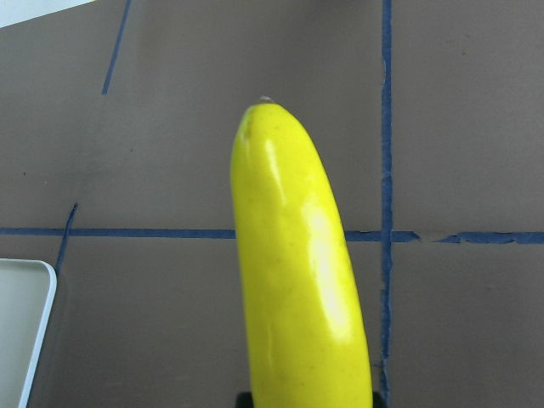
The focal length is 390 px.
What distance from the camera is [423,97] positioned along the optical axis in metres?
0.390

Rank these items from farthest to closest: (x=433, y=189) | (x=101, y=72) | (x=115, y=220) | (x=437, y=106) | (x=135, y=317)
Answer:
(x=101, y=72)
(x=115, y=220)
(x=135, y=317)
(x=437, y=106)
(x=433, y=189)

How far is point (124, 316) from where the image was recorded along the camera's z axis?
437mm

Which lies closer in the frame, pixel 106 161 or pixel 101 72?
pixel 106 161

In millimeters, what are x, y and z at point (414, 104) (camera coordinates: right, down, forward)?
(141, -97, 392)

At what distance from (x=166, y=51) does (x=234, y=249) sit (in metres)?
0.317

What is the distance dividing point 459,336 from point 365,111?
0.229 meters

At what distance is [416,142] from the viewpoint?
14.90 inches

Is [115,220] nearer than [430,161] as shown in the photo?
No

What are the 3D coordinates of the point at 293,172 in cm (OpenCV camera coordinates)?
(0.7, -1.0, 13.5)

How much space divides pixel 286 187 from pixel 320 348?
51mm

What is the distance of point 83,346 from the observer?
44.5cm

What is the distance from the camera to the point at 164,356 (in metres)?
0.404

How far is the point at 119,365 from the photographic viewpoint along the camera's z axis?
1.376 feet

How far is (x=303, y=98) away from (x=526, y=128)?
219mm

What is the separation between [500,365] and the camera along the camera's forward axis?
0.298m

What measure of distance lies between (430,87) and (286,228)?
12.92 inches

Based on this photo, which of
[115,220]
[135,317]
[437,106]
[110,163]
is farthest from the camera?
[110,163]

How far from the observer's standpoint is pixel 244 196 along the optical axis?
0.138m

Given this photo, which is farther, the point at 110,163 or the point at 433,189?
the point at 110,163

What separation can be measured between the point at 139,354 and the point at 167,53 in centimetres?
39.4

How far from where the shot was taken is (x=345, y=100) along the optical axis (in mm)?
422

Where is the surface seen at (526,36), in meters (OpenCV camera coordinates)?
(0.242, -0.159, 0.372)
